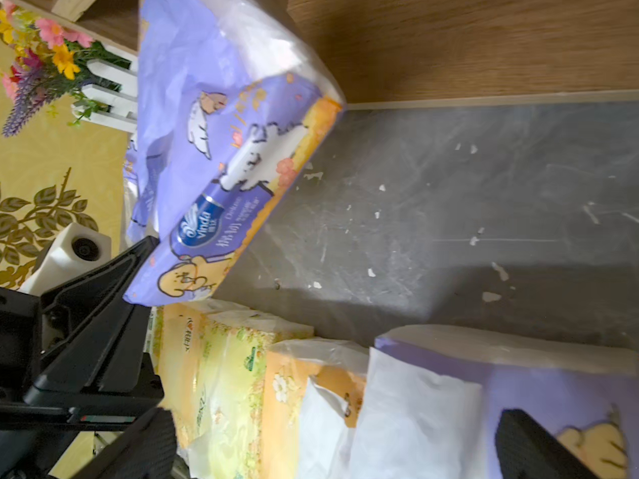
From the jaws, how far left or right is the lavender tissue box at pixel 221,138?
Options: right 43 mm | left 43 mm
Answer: left 43 mm
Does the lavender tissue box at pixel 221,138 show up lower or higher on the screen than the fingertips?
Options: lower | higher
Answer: higher
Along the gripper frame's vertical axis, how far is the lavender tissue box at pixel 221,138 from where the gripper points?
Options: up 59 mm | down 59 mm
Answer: up 59 mm
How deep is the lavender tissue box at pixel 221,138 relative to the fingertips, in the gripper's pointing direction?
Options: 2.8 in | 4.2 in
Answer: 2.8 in
